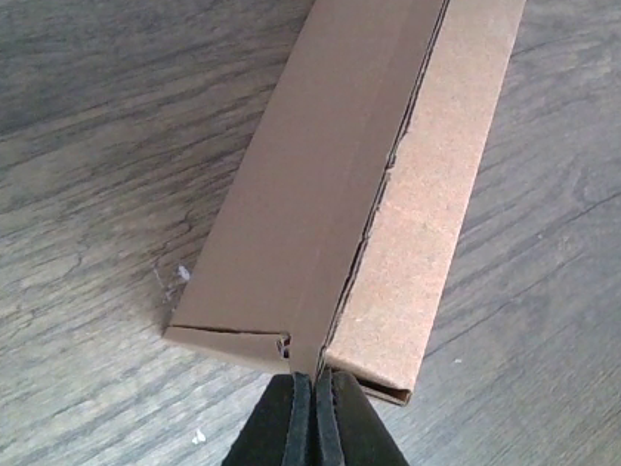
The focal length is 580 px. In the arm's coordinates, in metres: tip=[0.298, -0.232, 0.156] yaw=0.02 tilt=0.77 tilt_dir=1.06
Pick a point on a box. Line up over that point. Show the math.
Box: pixel (324, 264)
Going straight down, the gripper lands at: (146, 357)
Gap right in the image ≈ 0.014 m
Gap up in the image ≈ 0.026 m
Image right, in the arm's axes = (cos(yaw), sin(yaw)) = (cos(0.02), sin(0.02)) = (1.000, 0.020)
Image up, in the arm's axes = (-sin(yaw), cos(yaw)) = (-0.020, 1.000)
Move = gap right × image right + gap up × image up = 0.014 × (1.000, 0.020) + 0.026 × (-0.020, 1.000) = (0.013, 0.026) m
New position = tip + move = (0.298, -0.232) + (0.013, 0.026) = (0.311, -0.206) m
Length of the move = √(0.013² + 0.026²) = 0.029 m
Lined up before moving (within 0.02 m)? 0.029 ≥ 0.02, so no
